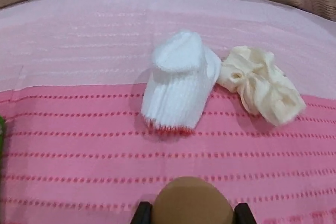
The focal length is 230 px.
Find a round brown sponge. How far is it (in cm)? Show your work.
Position in the image: (191, 217)
Opposite edges: (151, 220), (234, 214)
Size in the image = √((234 − 151)² + (220 − 214)²) = 83 px
Real size ≈ 4.0 cm
Depth = focal length × real size ÷ size in the image = 230 × 4.0 ÷ 83 = 11.1 cm
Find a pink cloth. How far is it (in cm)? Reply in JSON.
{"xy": [66, 158], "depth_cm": 16.8}
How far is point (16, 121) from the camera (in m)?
0.171
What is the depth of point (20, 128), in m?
0.170
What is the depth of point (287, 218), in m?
0.175
